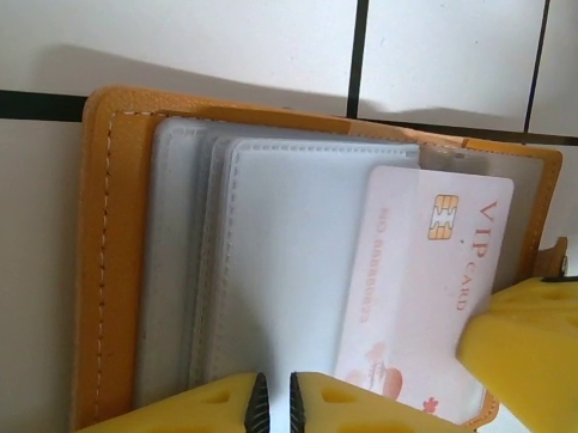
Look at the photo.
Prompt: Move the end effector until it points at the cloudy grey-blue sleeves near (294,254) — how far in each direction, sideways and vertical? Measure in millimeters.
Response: Right: 4 mm; up: 26 mm

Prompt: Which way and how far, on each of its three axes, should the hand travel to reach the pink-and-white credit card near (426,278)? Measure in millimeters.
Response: Right: 38 mm; up: 7 mm; forward: 31 mm

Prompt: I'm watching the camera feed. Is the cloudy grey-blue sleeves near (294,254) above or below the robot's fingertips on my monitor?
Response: Above

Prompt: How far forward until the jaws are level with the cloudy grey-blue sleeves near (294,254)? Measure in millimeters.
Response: 9 mm

